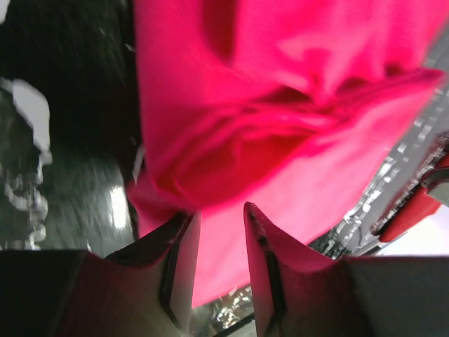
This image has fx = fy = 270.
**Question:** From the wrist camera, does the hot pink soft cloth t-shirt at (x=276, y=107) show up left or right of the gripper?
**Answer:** Right.

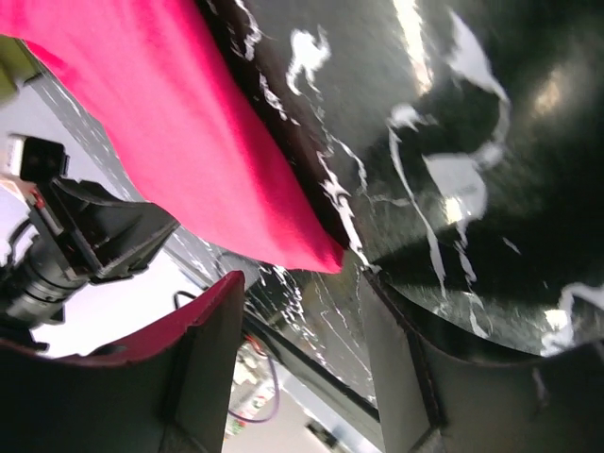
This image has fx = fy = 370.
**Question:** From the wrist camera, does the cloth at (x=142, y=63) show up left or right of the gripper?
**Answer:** Left.

